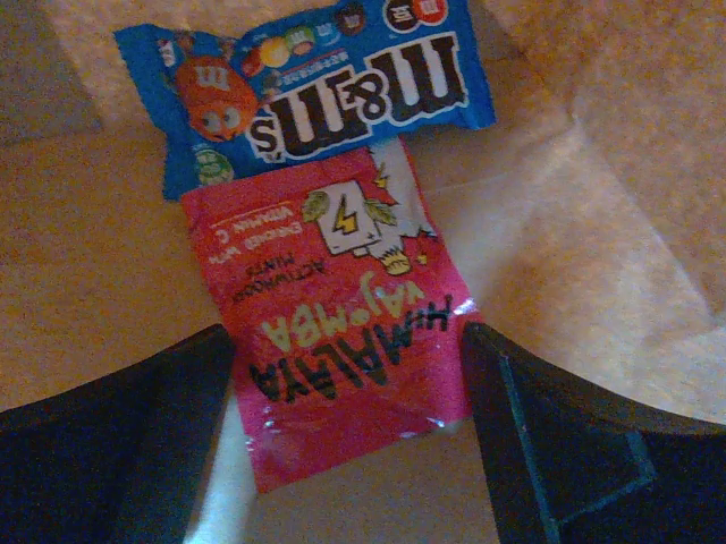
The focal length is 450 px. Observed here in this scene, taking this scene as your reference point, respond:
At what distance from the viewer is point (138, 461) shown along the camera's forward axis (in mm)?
88

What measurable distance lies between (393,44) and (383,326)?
99mm

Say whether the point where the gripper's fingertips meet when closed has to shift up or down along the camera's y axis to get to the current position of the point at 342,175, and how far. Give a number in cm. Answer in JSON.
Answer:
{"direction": "up", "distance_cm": 5.5}

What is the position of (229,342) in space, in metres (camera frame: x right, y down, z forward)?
(-0.044, 0.021, 0.141)

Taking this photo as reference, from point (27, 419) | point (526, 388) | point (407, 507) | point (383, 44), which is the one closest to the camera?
point (27, 419)

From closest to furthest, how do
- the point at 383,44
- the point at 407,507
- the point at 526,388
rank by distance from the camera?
the point at 526,388
the point at 407,507
the point at 383,44

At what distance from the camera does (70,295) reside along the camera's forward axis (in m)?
0.151

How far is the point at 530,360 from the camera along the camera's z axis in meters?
0.106

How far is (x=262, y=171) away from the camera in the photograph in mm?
161

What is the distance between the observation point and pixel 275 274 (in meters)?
0.142

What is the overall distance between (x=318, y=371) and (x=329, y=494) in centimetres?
3.7

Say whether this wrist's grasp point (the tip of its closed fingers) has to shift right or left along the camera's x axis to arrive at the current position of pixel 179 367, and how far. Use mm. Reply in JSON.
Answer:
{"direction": "left", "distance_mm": 38}

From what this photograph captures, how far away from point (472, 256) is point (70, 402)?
12.6 centimetres

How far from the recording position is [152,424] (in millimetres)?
93

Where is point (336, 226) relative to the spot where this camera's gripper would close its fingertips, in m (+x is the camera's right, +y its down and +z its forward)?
(-0.003, -0.036, 0.001)

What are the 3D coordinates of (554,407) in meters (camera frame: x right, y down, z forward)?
(0.034, 0.023, 0.079)

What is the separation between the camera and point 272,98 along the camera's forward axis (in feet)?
0.519

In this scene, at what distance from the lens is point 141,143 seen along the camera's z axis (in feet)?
0.572

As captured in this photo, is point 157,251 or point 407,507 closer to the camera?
point 407,507

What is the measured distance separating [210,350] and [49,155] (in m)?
0.113

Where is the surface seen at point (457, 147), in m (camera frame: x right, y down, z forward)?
(0.036, -0.052, 0.177)

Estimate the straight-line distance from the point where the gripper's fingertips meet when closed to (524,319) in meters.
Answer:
0.062

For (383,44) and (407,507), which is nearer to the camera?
(407,507)

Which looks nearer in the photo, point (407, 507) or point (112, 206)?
point (407, 507)

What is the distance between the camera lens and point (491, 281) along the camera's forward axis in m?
0.158

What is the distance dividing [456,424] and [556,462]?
6.2cm

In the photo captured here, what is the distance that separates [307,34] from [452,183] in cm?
7.4
